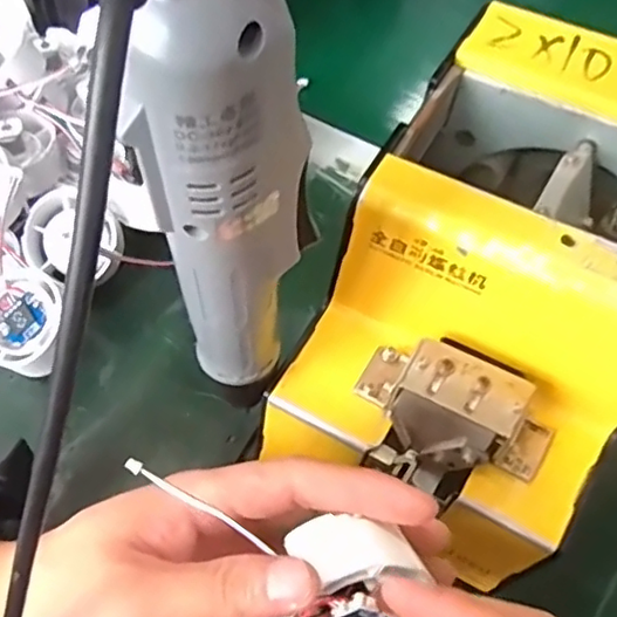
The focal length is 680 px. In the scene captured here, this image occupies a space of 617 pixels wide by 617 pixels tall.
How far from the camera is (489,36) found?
0.313 m

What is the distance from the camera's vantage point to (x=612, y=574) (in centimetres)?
33.9

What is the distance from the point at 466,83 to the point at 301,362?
0.128 meters

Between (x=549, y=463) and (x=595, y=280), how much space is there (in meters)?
0.075

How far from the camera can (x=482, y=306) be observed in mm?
272

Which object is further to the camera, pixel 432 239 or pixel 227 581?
pixel 432 239

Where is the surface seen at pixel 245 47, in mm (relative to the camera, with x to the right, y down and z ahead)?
(-14, -51, 147)

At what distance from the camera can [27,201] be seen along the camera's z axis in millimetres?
391

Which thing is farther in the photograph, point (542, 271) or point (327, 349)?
point (327, 349)

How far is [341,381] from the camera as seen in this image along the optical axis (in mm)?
291

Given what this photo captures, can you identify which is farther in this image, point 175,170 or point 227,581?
point 227,581

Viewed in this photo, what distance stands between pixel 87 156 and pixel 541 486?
220 mm

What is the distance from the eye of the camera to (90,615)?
191mm

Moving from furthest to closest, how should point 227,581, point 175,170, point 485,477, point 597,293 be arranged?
point 485,477
point 597,293
point 227,581
point 175,170

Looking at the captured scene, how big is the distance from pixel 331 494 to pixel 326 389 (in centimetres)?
7.2

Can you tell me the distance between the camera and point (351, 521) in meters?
0.219

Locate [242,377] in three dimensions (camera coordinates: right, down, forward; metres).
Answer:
(-0.027, 0.028, 0.270)

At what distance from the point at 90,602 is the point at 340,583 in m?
0.077

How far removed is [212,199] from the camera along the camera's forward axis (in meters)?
0.177

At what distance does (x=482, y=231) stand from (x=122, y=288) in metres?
0.225

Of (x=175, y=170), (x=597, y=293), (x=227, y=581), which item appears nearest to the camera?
(x=175, y=170)

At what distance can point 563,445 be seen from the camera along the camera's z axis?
0.927 ft

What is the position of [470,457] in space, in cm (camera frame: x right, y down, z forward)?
(5.9, 5.8, 26.9)
